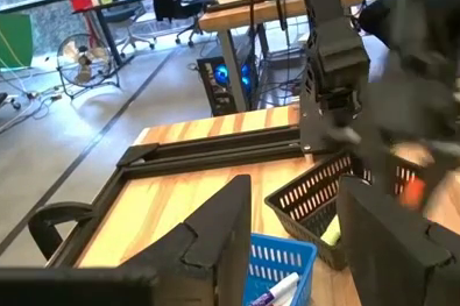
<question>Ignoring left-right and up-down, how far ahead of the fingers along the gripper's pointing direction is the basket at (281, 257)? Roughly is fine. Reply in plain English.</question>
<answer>The forward distance from the fingertips along the approach axis to the basket at (281, 257) is 0.21m.</answer>
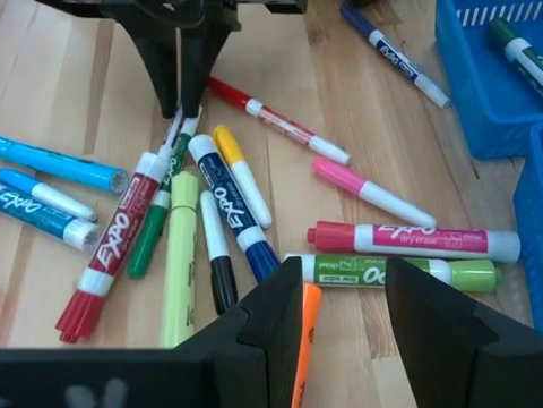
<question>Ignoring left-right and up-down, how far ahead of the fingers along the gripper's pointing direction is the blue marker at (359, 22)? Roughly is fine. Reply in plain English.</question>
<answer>The forward distance from the fingertips along the approach axis to the blue marker at (359, 22) is 0.25m.</answer>
